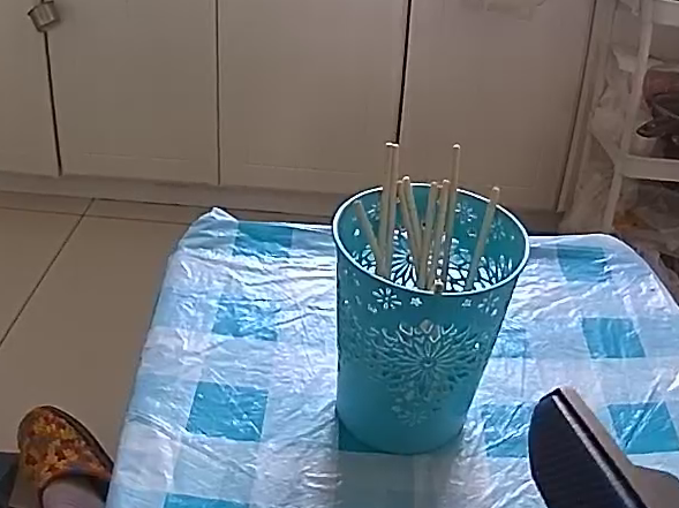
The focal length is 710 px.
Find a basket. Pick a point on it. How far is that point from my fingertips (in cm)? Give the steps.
Where the fingertips would meet: pixel (237, 380), depth: about 13.1 cm
Basket: pixel (414, 354), depth: about 41.8 cm
Ahead = object depth - fingertip depth = 41.8 - 13.1 = 28.7 cm
Right of the fingertips: about 10.8 cm
Down from the fingertips: about 6.3 cm
Total distance = sqrt(ahead^2 + right^2 + down^2) = sqrt(28.7^2 + 10.8^2 + 6.3^2) = 31.3 cm
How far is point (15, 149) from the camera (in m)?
1.577
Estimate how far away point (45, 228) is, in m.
1.524
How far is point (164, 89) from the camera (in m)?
1.449
